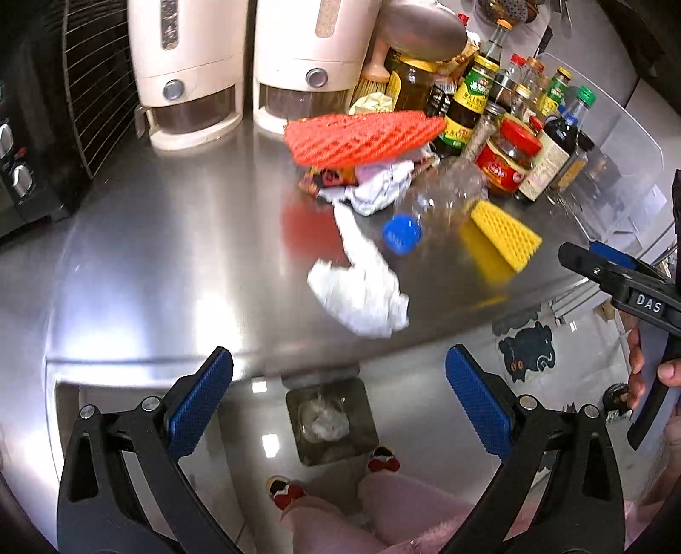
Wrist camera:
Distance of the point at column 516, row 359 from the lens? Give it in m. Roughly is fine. Its depth is about 1.09 metres.
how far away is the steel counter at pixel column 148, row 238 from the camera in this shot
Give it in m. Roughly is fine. Roughly 0.20 metres.
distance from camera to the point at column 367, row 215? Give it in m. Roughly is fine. Depth: 0.26 metres.
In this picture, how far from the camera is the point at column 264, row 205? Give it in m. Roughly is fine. Approximately 0.25 metres.
